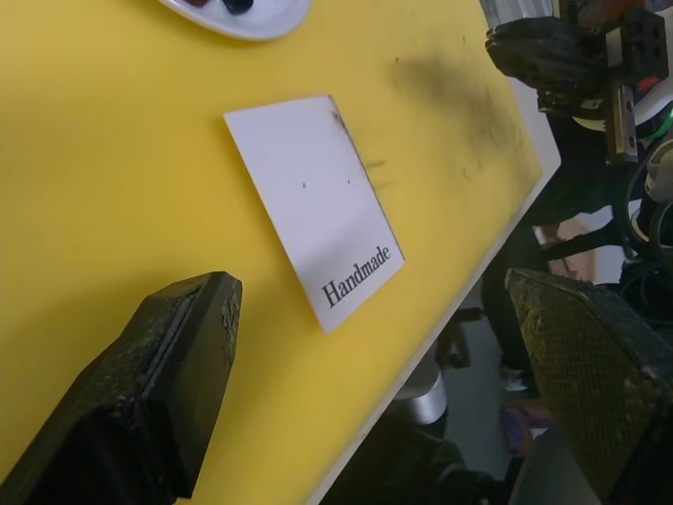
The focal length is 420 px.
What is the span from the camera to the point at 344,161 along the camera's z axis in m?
0.195

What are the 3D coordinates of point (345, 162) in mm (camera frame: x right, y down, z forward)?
(5, -42, 195)

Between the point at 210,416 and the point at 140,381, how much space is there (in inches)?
0.82

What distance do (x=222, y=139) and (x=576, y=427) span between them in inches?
5.37

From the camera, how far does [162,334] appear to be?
0.220 feet

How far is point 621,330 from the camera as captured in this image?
0.066 metres

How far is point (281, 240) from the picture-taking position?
0.508ft

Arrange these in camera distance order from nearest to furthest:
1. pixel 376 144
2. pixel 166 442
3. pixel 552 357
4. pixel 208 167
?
pixel 166 442 < pixel 552 357 < pixel 208 167 < pixel 376 144

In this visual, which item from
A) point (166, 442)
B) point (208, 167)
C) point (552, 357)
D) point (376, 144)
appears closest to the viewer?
point (166, 442)

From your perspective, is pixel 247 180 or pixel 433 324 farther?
pixel 433 324

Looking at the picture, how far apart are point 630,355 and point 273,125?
141mm

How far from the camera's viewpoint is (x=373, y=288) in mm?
191

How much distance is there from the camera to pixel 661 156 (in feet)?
0.972

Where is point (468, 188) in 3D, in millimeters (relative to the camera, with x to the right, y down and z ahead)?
(97, -47, 302)

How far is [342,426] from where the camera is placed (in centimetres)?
16.9

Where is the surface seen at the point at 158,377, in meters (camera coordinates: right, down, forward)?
(-0.026, 0.019, 0.061)

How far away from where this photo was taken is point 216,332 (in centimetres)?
8.1

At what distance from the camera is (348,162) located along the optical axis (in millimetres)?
197

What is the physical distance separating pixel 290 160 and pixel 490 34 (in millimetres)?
130

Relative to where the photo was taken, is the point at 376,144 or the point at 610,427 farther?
the point at 376,144

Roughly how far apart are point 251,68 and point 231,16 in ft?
0.076

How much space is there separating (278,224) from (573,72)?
178 mm

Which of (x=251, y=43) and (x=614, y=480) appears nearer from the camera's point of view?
(x=614, y=480)
